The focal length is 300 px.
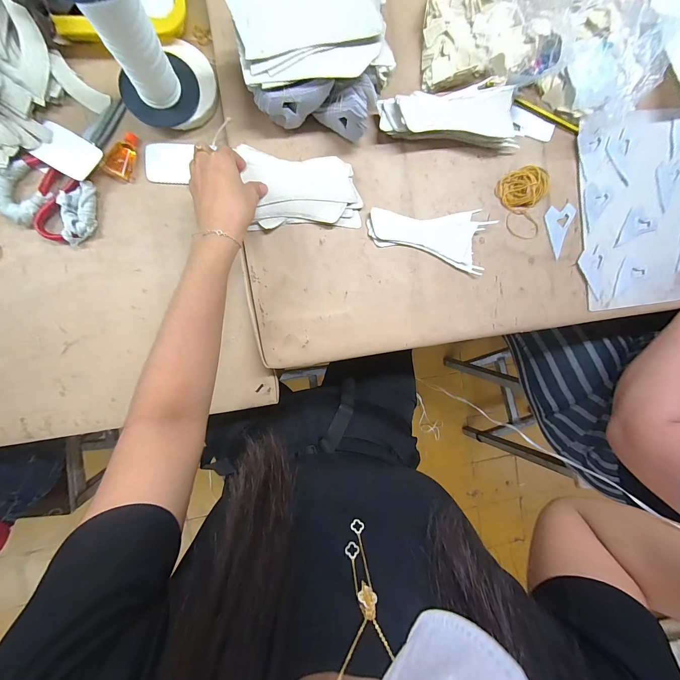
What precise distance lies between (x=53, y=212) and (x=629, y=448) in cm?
88.4

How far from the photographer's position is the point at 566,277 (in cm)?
46.7

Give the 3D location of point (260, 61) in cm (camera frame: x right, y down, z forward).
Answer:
(-8.9, -31.3, 33.3)

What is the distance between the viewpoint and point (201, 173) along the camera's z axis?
1.026ft

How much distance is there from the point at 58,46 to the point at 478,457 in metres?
1.544

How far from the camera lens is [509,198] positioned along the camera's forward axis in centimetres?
44.4

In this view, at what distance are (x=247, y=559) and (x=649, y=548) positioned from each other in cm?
34.7

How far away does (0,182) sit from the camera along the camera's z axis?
0.386 m

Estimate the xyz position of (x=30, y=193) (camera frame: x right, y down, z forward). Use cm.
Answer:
(-41.4, -19.6, 39.6)

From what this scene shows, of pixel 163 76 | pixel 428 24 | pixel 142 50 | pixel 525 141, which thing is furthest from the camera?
pixel 525 141

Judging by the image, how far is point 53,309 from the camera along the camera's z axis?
16.18 inches

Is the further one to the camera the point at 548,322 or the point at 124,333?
the point at 548,322

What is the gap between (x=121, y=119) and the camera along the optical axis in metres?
0.406

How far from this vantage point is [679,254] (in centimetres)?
48.1

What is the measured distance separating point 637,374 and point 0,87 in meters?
0.970

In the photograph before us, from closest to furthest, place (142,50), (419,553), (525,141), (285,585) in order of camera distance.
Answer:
(285,585)
(419,553)
(142,50)
(525,141)

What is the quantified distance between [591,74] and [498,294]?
32.5 centimetres

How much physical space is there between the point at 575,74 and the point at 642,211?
232 millimetres

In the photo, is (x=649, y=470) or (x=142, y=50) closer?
(x=142, y=50)

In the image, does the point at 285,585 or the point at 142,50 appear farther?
the point at 142,50

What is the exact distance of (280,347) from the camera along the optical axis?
42.0cm

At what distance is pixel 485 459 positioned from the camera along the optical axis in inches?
49.26

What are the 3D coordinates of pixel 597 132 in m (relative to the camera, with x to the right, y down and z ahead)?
(0.389, -0.313, 0.447)
